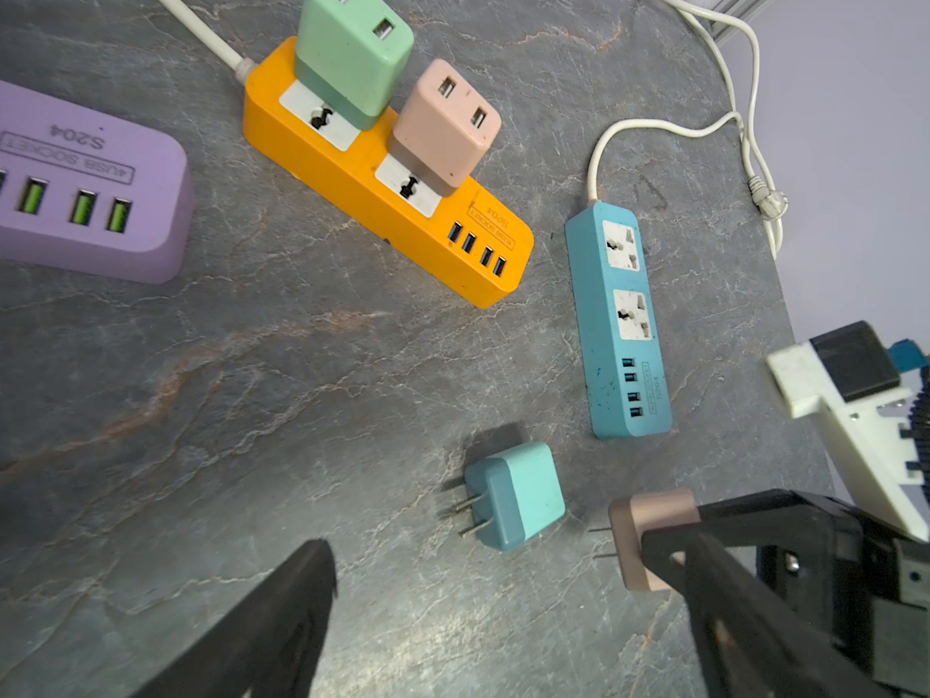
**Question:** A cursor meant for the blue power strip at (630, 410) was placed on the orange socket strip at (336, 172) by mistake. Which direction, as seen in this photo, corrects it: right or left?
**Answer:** right

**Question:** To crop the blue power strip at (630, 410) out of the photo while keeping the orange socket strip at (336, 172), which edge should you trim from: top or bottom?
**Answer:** bottom

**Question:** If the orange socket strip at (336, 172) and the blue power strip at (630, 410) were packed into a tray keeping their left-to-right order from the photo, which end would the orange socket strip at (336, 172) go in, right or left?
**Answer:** left

